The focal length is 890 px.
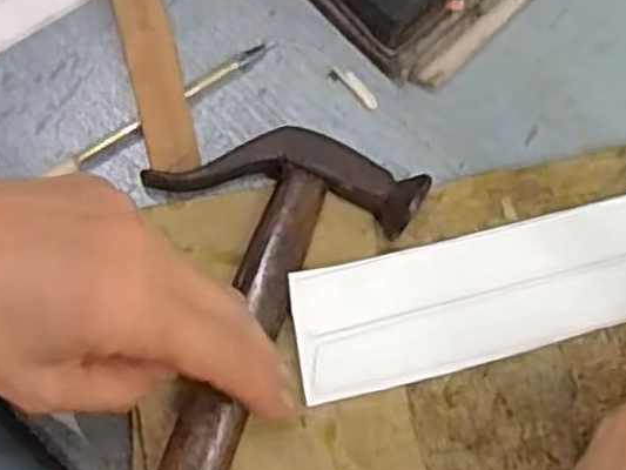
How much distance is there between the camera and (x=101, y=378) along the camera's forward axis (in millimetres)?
306

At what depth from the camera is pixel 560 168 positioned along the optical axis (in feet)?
1.35

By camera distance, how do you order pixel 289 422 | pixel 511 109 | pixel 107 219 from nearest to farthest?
pixel 107 219 < pixel 289 422 < pixel 511 109

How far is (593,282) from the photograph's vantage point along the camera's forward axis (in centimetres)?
40.3

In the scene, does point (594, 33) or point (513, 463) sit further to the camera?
point (594, 33)

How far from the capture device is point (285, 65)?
410mm

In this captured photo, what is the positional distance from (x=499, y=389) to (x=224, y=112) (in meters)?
0.17

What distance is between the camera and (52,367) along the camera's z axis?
287 millimetres

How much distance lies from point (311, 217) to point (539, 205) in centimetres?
10.3

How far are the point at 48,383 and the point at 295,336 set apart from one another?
0.12 metres

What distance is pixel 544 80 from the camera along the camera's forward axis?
422 millimetres

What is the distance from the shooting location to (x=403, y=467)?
0.38 metres

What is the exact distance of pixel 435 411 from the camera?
391 mm

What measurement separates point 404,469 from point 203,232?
0.13 meters

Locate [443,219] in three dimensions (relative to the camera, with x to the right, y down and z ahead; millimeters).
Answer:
(56, -7, 402)

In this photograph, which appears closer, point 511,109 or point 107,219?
point 107,219

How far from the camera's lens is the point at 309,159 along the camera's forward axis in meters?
0.38

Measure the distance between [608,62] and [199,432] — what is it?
0.25 m

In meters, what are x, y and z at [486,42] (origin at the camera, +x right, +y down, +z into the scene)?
(0.078, -0.088, 0.417)

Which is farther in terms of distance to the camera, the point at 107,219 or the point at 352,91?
the point at 352,91

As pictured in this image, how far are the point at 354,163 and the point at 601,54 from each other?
13.5 centimetres

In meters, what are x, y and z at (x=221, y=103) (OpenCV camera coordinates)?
(-0.042, -0.060, 0.405)

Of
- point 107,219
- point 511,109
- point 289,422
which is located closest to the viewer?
point 107,219
